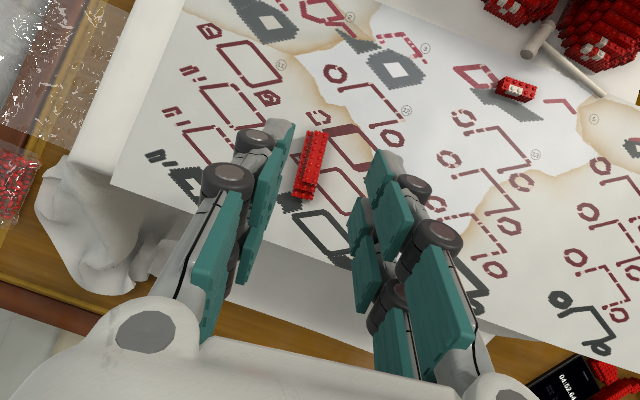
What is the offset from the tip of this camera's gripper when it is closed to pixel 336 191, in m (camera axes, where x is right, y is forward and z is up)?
(0.013, 0.124, 0.006)

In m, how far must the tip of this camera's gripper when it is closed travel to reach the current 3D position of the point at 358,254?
0.031

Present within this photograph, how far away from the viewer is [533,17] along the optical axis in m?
0.281

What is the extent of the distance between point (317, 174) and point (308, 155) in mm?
18

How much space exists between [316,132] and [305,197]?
5.2cm

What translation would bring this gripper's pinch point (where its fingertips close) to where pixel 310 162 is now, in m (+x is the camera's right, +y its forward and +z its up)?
(-0.008, 0.101, 0.028)

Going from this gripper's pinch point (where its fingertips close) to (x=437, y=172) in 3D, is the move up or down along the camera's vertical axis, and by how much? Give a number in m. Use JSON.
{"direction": "up", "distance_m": 0.023}

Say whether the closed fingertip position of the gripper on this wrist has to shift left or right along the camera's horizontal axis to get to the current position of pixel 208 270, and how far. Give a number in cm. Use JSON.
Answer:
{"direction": "left", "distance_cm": 2.2}

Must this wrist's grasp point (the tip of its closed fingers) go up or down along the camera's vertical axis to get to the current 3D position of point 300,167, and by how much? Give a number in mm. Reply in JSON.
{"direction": "up", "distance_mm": 25}

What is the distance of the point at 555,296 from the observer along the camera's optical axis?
0.914ft

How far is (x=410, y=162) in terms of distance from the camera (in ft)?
0.910

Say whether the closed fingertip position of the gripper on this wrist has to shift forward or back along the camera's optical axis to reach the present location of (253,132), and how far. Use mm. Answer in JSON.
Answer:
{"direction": "back", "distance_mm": 25}

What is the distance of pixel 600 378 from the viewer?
0.556 m

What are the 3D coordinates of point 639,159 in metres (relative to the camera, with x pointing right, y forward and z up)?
(0.289, 0.291, 0.037)

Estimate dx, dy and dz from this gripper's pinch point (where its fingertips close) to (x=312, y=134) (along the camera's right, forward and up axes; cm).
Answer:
(-0.7, 10.9, 5.1)

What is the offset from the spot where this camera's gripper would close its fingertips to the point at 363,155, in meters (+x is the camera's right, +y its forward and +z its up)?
(0.036, 0.127, 0.037)

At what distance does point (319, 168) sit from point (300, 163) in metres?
0.016

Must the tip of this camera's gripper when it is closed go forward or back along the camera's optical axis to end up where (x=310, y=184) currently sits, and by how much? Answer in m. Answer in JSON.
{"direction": "forward", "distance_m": 0.107}

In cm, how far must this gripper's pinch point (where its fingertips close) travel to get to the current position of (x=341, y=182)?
12.7

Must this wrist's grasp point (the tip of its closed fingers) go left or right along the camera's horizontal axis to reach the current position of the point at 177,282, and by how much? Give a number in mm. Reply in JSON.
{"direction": "left", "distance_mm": 29}
